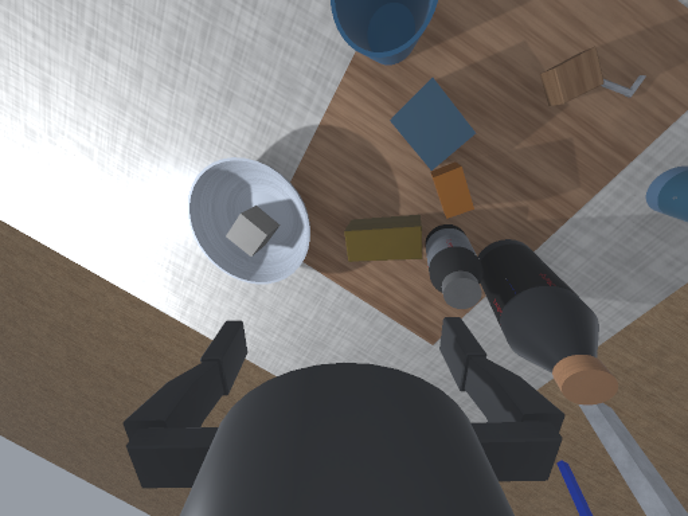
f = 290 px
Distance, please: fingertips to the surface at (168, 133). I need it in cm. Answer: 36.6
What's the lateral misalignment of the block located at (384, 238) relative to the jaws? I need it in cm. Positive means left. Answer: -4.6
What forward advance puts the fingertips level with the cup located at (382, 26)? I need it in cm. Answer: 21.3
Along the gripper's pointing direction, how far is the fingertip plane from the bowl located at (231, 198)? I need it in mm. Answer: 258
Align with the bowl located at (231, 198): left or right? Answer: left
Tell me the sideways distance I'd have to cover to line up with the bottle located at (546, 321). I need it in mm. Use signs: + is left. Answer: -148
